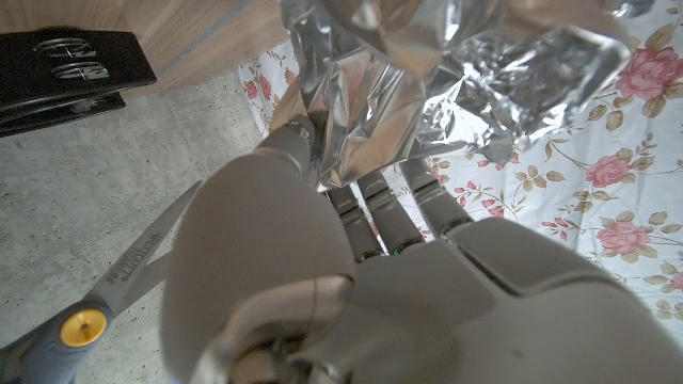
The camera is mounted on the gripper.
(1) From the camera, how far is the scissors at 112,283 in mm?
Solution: 136 mm
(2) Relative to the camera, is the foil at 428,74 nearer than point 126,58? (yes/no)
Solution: yes
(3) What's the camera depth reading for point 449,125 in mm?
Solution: 107 mm
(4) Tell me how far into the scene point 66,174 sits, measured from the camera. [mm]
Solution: 577 mm
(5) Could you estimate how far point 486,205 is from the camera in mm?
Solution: 522 mm
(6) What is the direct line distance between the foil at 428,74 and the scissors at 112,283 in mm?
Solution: 193 mm
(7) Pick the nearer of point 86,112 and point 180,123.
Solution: point 86,112
